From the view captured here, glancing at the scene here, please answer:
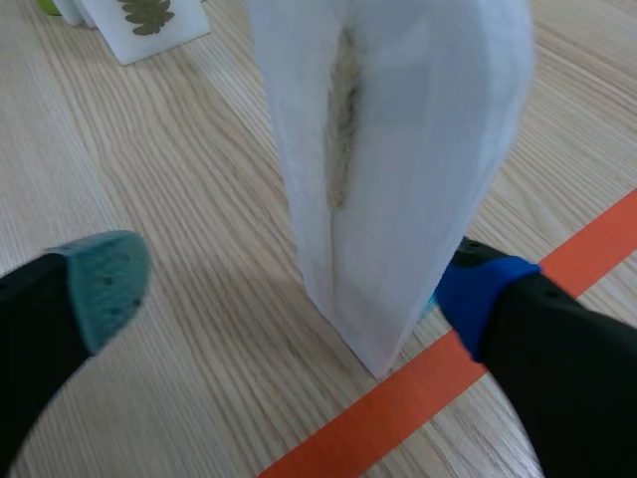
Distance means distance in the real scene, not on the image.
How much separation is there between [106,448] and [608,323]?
0.171 meters

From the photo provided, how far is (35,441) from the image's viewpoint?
0.497 ft

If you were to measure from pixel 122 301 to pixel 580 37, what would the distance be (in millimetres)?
302

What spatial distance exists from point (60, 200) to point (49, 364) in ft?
0.529

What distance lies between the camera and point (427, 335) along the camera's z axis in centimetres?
16.2

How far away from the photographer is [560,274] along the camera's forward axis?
171mm

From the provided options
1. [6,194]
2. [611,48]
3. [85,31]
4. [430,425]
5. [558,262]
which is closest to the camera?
[430,425]

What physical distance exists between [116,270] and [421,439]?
0.120 metres

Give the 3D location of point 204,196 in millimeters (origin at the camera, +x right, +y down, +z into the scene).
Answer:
(-64, -21, 206)

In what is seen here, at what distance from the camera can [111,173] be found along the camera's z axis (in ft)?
0.714

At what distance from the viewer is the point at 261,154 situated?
0.217m

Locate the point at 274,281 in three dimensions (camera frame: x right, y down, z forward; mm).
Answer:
(-23, 20, 179)

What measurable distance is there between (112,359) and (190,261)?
53 millimetres

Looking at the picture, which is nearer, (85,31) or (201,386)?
(201,386)

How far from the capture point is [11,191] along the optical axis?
0.707 ft

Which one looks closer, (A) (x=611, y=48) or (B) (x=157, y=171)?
(B) (x=157, y=171)

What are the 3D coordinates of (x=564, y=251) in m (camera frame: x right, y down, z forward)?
(0.110, 0.007, 0.177)

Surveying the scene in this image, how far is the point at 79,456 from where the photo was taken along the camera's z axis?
148 millimetres

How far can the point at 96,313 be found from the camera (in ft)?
0.305

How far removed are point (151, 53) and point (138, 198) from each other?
12.5cm

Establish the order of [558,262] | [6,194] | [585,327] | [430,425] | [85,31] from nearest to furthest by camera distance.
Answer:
1. [585,327]
2. [430,425]
3. [558,262]
4. [6,194]
5. [85,31]

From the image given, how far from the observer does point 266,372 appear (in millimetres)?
159

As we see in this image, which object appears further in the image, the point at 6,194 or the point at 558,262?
the point at 6,194
